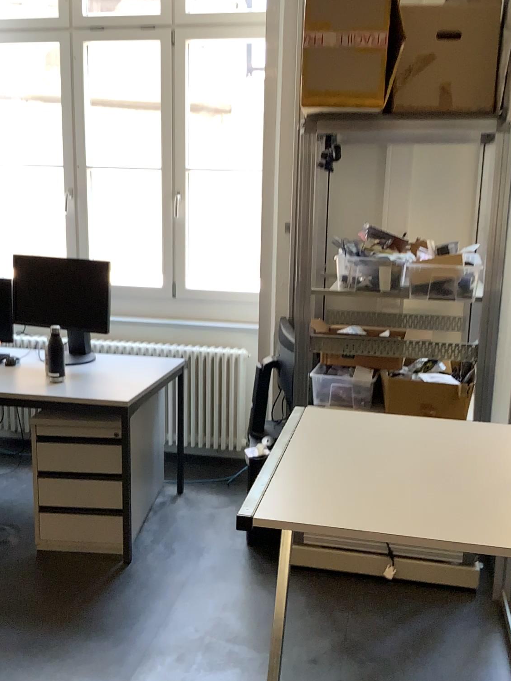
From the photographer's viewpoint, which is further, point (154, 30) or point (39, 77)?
point (39, 77)

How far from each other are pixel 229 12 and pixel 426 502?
3507mm

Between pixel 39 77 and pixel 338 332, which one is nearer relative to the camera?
pixel 338 332

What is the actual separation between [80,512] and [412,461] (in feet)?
7.20

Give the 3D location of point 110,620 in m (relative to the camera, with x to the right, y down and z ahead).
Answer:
(-0.54, 1.04, 2.71)

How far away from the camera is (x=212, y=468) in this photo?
4.20m

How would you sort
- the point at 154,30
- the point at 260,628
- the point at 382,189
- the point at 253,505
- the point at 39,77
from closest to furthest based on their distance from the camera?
the point at 253,505 < the point at 260,628 < the point at 382,189 < the point at 154,30 < the point at 39,77

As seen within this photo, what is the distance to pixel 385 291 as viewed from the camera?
2.88 m

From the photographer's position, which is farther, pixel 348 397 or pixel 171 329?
pixel 171 329

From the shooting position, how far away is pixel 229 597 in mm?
2894

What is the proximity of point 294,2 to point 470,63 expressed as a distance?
1188mm

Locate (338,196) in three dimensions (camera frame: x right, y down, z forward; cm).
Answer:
(40, -71, 354)

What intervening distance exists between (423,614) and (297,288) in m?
1.36

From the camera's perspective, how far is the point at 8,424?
4794 mm

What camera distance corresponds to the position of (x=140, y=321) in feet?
14.7

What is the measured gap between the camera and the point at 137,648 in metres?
2.55

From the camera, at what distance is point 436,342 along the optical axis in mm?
3290

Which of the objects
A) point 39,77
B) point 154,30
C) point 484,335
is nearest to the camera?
point 484,335

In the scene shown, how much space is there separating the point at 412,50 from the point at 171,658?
2.32 metres

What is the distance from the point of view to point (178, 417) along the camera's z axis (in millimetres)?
4267

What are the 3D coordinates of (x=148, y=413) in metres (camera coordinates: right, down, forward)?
(-0.52, 0.36, 3.52)

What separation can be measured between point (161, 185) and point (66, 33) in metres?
1.04

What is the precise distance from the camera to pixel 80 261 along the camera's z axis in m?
3.68
